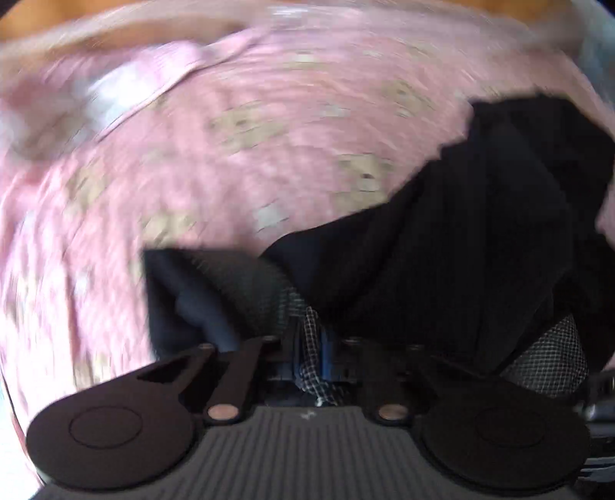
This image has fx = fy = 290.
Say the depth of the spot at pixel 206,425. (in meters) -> Roughly 0.054 m.
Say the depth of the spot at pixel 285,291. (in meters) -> I'd say 0.155 m.
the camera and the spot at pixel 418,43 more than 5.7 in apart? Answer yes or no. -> Yes
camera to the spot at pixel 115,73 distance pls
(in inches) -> The depth is 7.4 in.
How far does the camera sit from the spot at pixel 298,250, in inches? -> I'd say 6.6 in.
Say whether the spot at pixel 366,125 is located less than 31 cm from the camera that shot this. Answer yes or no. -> Yes
